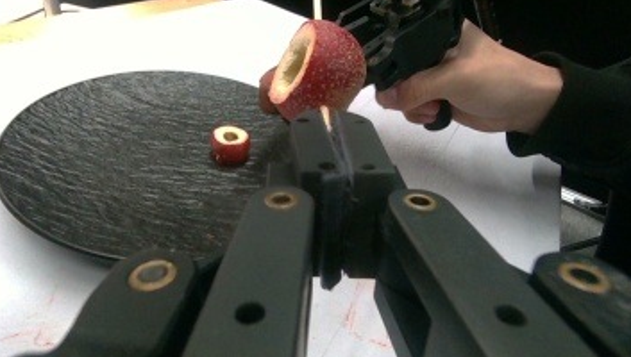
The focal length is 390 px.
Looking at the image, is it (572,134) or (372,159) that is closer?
(372,159)

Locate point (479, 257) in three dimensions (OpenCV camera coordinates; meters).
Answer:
(0.027, 0.013, 0.065)

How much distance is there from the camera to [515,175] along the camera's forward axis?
363 millimetres

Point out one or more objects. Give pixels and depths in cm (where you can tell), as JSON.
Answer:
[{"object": "red cored fruit", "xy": [319, 66]}, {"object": "small red cored slice", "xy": [229, 145], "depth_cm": 26.4}]

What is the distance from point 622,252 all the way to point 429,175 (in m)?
0.261

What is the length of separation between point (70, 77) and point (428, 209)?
366 millimetres

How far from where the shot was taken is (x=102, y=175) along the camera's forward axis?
0.232 m

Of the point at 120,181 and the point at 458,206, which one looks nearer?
the point at 120,181

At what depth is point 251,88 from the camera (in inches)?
13.25

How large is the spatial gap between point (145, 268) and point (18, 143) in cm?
22.4

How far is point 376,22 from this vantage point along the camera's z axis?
28.0cm

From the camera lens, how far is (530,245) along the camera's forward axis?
28.8 centimetres

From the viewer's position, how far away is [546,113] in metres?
0.292

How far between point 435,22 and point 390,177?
0.187 meters

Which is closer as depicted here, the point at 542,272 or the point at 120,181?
the point at 542,272

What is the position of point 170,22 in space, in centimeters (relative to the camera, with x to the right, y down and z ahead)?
(-18.5, -20.0, 48.9)

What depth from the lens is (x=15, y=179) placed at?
7.95 inches

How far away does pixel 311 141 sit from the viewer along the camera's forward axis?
0.337 ft
